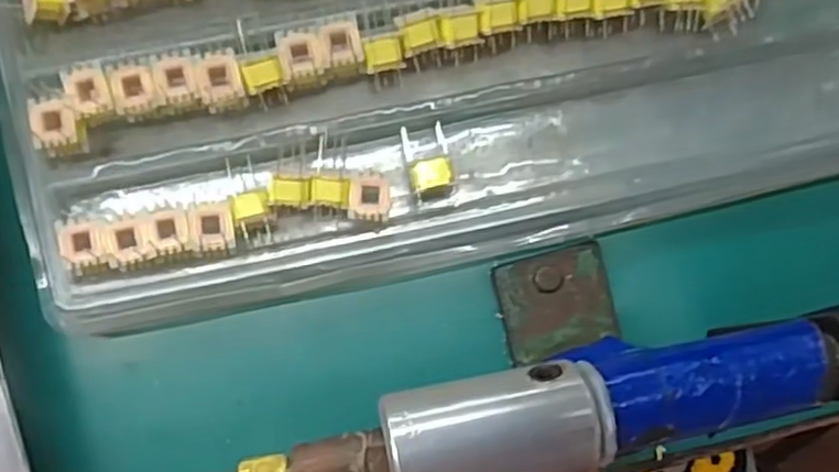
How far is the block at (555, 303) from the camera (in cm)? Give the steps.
Opposite edges: (500, 316), (611, 290)
True span ≈ 4.2 cm
Span in pixels = √((611 - 500)² + (316 - 290)²) = 114 px
Focal length ≈ 740 px
Depth = focal length × true span / span in pixels = 740 × 4.2 / 114 = 27.3 cm
